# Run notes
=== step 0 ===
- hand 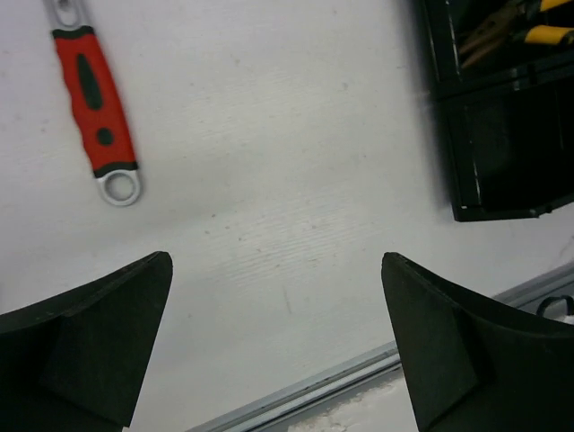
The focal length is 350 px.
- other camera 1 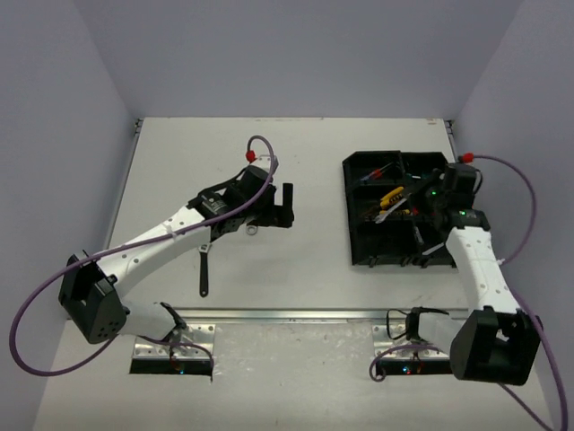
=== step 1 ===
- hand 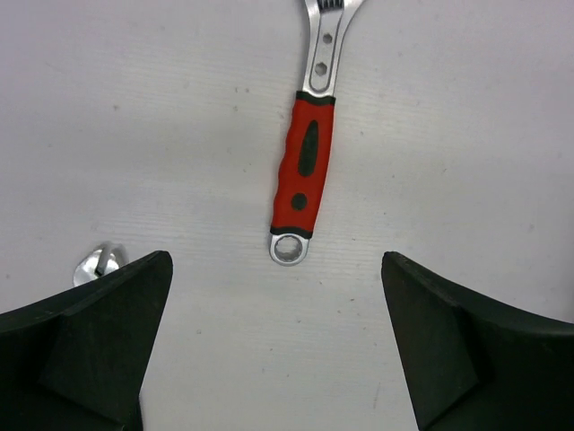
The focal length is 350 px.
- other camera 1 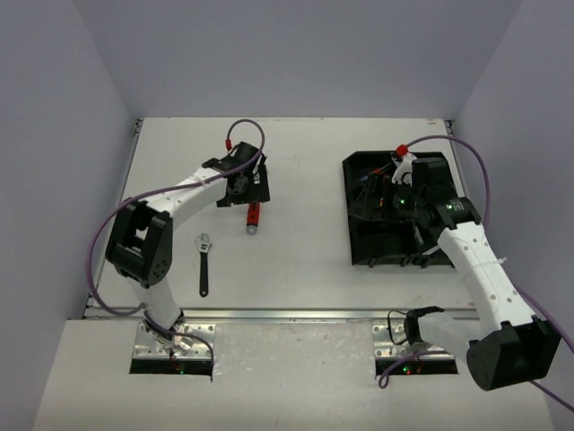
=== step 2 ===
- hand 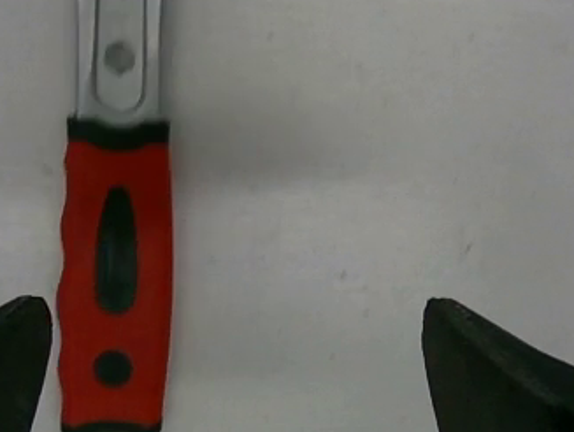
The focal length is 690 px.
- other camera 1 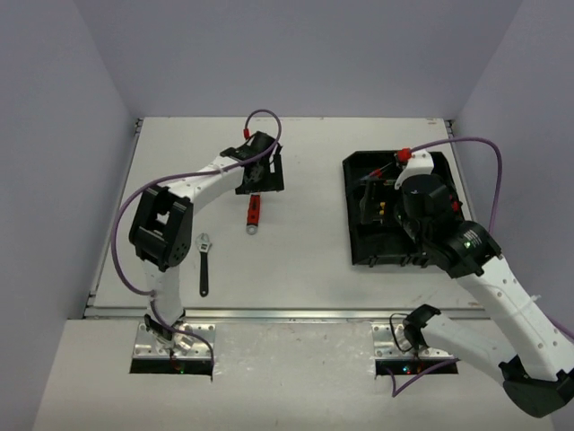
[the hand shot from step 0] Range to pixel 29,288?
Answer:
10.8 inches
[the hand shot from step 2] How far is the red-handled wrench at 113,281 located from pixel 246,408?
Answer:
2.8 inches
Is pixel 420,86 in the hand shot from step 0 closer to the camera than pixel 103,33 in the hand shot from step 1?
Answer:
Nope
